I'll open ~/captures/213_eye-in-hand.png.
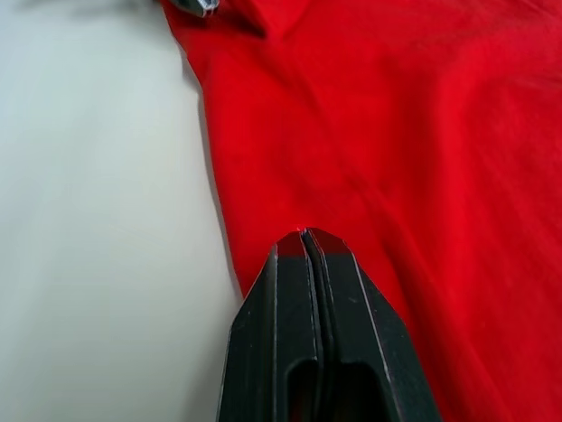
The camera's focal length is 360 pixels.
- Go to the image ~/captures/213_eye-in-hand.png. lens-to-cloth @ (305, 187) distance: 12.0 centimetres
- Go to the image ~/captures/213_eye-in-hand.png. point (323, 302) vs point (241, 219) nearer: point (323, 302)
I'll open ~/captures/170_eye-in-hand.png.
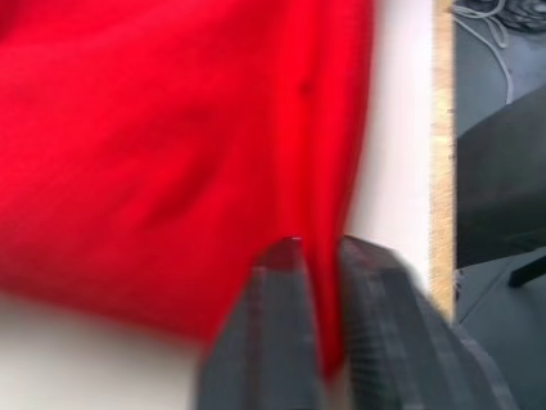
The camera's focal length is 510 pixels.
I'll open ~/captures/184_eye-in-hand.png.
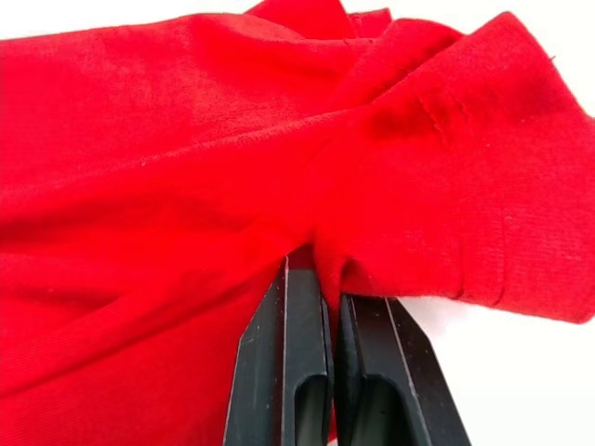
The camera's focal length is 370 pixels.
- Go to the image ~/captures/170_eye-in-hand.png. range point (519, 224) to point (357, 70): 27.7 centimetres
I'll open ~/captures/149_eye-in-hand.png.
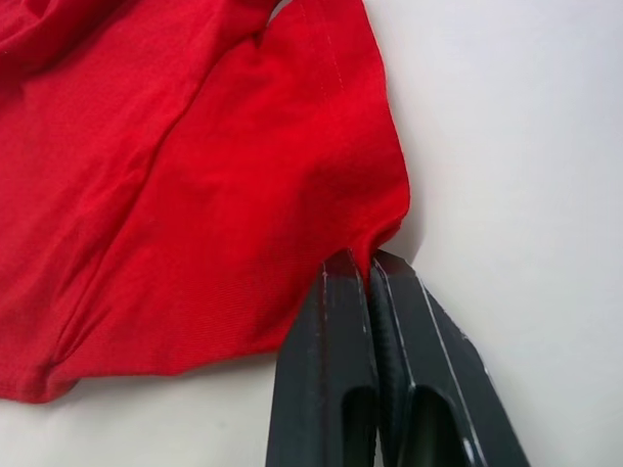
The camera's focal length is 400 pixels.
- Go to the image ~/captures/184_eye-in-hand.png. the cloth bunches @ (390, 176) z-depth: 7.3 centimetres
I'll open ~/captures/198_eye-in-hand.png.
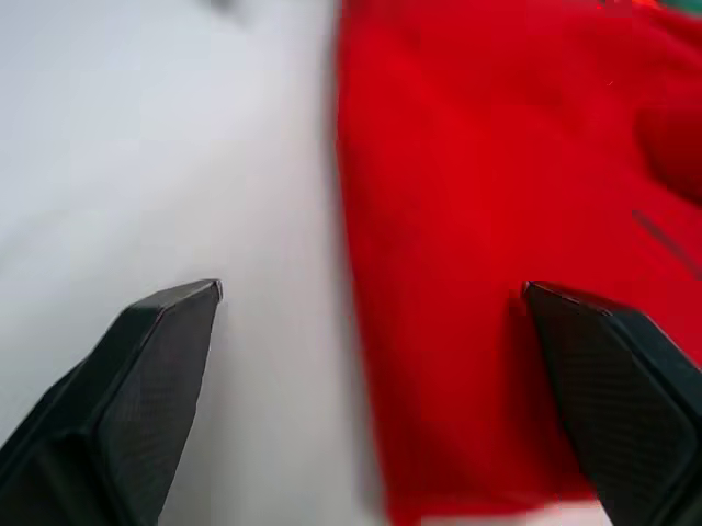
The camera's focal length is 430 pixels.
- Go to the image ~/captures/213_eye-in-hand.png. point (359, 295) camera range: 6.6 centimetres
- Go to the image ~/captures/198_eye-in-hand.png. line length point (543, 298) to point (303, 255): 6.0 centimetres
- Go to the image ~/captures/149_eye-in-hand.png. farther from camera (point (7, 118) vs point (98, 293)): point (7, 118)
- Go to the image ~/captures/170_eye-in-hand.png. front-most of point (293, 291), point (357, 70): point (293, 291)
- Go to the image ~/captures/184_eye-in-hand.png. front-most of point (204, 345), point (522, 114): point (522, 114)
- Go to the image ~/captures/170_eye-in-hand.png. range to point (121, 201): 10.0 centimetres
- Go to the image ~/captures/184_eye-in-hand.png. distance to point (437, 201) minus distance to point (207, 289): -2.5 centimetres
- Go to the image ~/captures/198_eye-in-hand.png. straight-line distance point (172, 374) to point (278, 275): 4.2 centimetres
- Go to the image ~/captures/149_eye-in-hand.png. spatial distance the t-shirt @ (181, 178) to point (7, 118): 12.1 centimetres
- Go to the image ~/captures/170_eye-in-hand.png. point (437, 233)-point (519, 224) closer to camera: point (437, 233)
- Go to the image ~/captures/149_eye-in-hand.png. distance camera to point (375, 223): 9.5 centimetres
